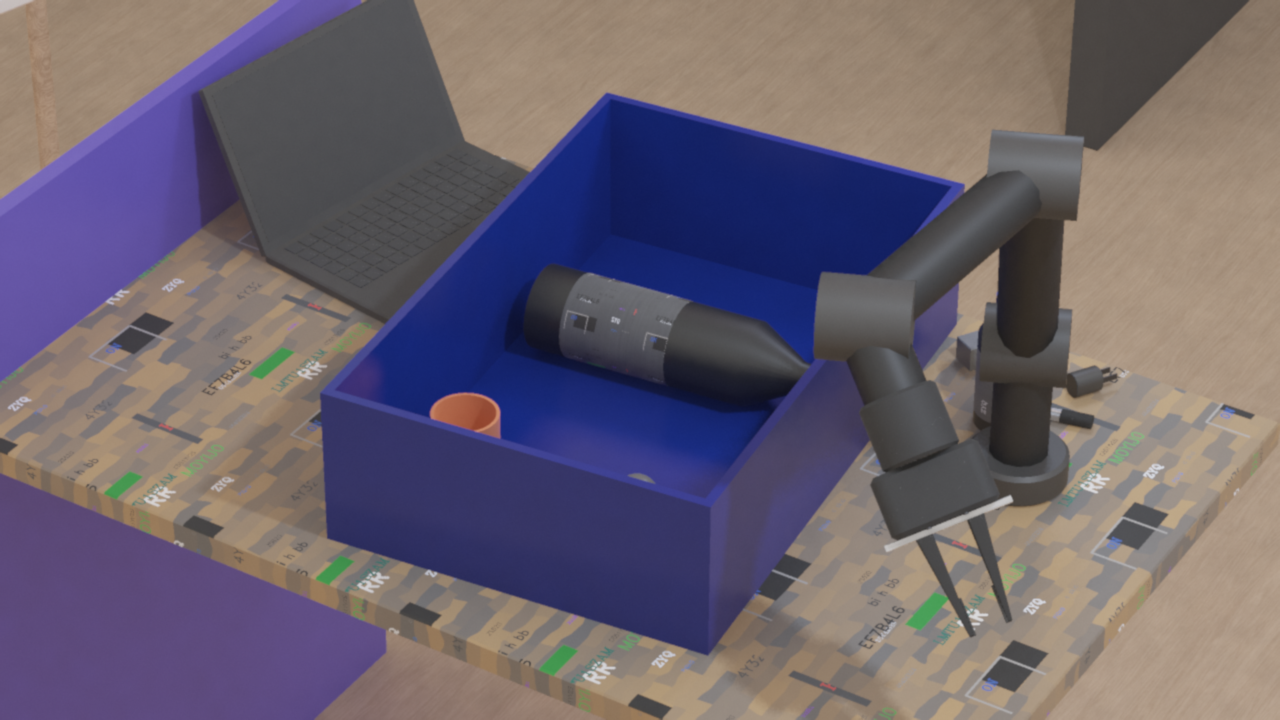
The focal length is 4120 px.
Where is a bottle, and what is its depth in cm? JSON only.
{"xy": [659, 337], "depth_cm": 406.8}
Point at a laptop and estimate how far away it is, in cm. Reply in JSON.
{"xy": [355, 157], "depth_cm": 438.3}
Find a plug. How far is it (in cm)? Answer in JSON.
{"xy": [1072, 418], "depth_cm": 406.8}
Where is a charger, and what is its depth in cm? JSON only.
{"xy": [1087, 380], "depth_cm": 410.2}
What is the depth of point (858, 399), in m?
3.988
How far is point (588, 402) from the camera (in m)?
4.099
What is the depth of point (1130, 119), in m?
6.040
